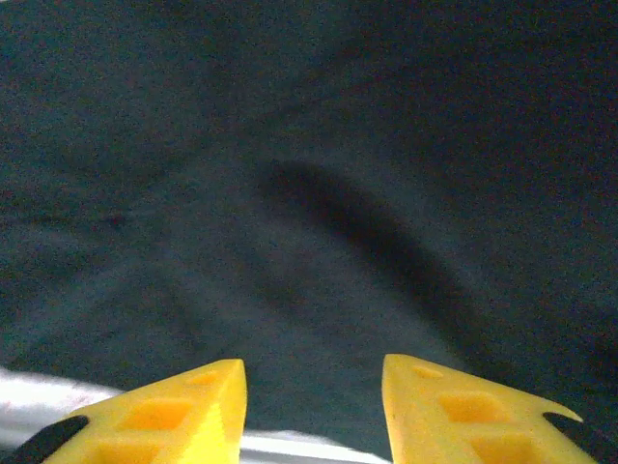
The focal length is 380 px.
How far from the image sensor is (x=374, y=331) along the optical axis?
17.7 centimetres

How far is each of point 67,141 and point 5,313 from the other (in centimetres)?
15.8

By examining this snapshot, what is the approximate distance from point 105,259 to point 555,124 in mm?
226

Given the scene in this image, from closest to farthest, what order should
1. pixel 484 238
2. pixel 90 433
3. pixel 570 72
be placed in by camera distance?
pixel 90 433, pixel 570 72, pixel 484 238

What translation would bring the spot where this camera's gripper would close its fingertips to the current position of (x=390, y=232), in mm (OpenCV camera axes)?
(33, -35, 67)

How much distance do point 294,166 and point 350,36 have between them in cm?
5.6

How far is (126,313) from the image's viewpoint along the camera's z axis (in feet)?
0.75

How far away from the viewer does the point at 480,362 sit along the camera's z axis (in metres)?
0.16

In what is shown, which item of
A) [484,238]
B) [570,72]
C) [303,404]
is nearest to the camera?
[570,72]

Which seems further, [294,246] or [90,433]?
[294,246]

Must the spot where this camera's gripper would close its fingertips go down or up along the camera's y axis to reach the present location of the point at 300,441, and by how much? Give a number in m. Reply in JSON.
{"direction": "down", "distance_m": 0.087}

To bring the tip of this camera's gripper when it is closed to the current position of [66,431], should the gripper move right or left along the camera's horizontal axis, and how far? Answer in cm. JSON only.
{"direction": "left", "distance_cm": 4.1}

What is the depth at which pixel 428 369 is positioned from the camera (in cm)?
8.1

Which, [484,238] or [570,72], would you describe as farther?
[484,238]

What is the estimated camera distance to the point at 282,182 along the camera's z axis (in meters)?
0.17

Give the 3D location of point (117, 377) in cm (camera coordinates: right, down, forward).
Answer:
(-13.3, 10.0, 25.8)

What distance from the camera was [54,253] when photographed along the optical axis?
9.03 inches

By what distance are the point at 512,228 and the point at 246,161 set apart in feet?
0.38

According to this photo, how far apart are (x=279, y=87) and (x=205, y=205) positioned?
0.223 feet

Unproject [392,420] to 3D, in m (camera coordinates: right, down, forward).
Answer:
(0.019, 0.043, 0.086)

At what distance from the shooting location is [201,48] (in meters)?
0.16

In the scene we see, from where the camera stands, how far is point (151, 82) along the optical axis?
0.573 feet

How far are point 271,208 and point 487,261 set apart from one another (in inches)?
3.76

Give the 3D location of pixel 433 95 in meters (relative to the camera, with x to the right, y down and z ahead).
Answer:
(0.045, -0.050, 0.138)

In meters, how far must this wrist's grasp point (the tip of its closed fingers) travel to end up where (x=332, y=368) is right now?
0.11

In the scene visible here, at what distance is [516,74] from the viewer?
12.9 centimetres

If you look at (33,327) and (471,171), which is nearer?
(471,171)
